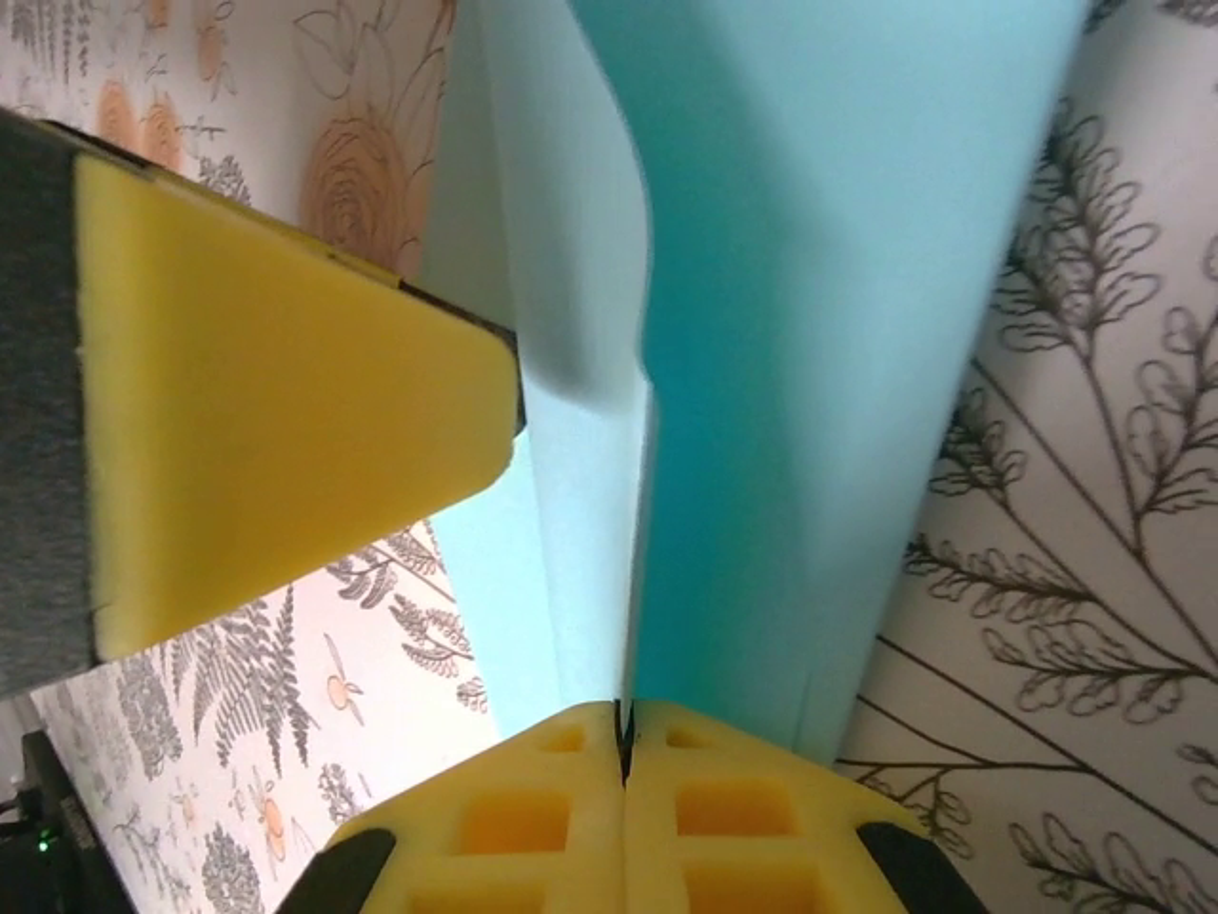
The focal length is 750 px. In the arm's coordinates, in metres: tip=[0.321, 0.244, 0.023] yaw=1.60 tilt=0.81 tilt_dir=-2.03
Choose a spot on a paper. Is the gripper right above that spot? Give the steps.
Paper: pixel (819, 381)
Going straight down, the gripper lands at: (671, 714)
Offset right in the image ≈ 0.022 m
Offset up in the image ≈ 0.044 m
Image right, in the arm's axes = (cos(yaw), sin(yaw)) = (cos(1.60), sin(1.60)) = (-0.029, 1.000)
Image up, in the arm's axes = (-sin(yaw), cos(yaw)) = (-1.000, -0.029)
Move = offset right * image right + offset up * image up = 0.022 * (-0.029, 1.000) + 0.044 * (-1.000, -0.029) = (-0.045, 0.021) m
Goal = tip + move = (0.321, 0.244) + (-0.045, 0.021) = (0.276, 0.265) m
Length of the move = sqrt((-0.045)^2 + 0.021^2) = 0.050 m
Lined up (within 0.02 m)? 0.050 >= 0.02, so no
